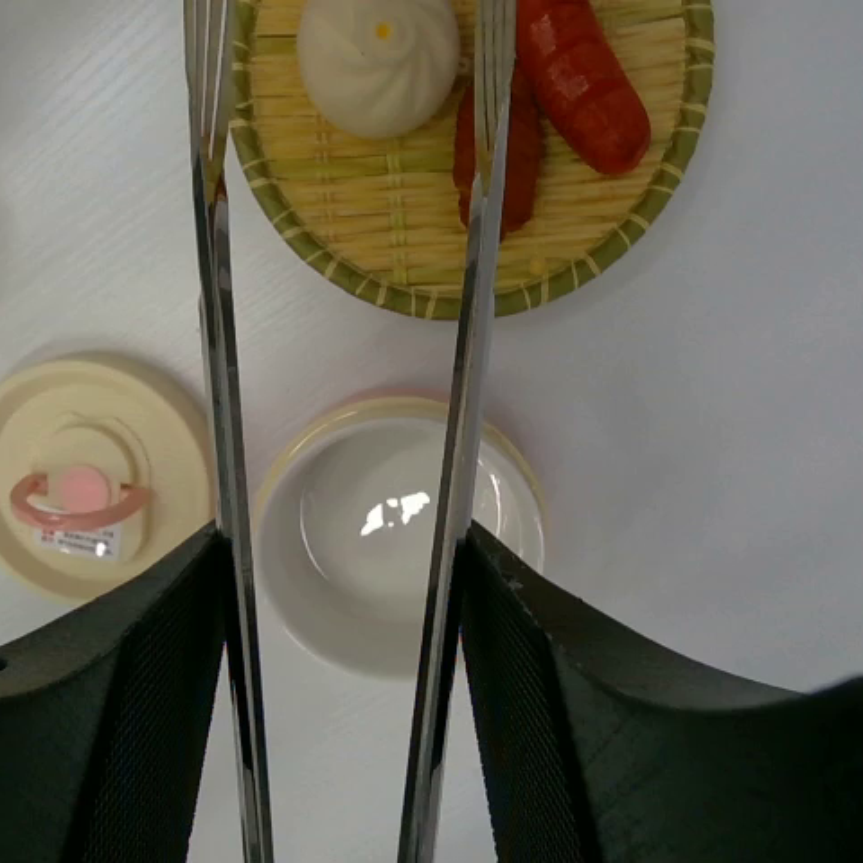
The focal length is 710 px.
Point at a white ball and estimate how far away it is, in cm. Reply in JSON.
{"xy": [376, 58], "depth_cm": 24.0}
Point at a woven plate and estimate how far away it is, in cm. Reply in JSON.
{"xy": [364, 207], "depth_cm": 28.0}
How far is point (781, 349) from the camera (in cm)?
29.2
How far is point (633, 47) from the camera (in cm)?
26.0
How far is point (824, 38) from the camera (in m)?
0.27
